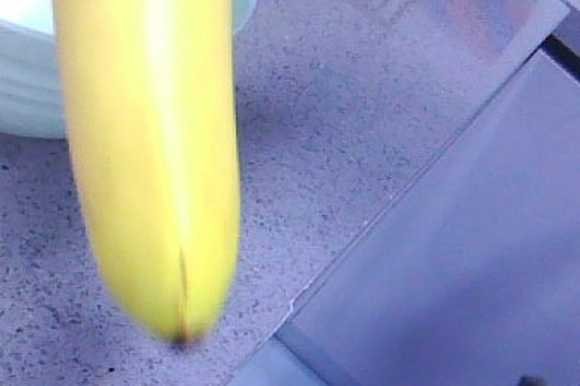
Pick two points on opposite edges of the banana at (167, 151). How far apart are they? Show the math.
True size ≈ 4.1 cm
Endpoints: (71, 154), (236, 150)
Apparent size = √((236 - 71)² + (154 - 150)²) = 165 px
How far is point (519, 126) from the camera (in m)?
0.97
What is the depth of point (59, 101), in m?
0.29
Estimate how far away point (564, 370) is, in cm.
115.9
